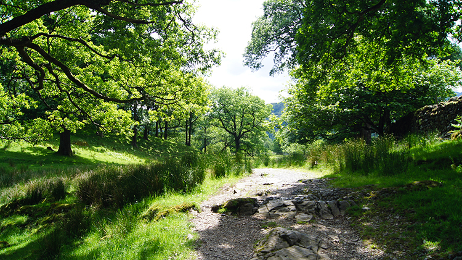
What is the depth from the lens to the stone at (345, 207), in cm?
453.7
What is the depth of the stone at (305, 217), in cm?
438.9
